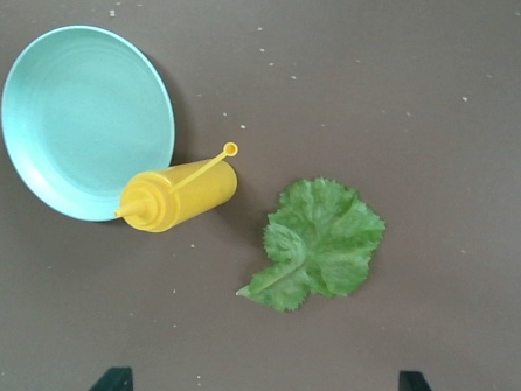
[request] Does nudging the yellow conical squeeze bottle at [160, 197] on its left side, as the camera sees it, move it farther or closer, relative to the green lettuce leaf?
[reply] closer
[request] Scanning the picture left to right like English text, which would you reach first, the yellow conical squeeze bottle at [160, 197] or the green lettuce leaf?
[reply] the yellow conical squeeze bottle
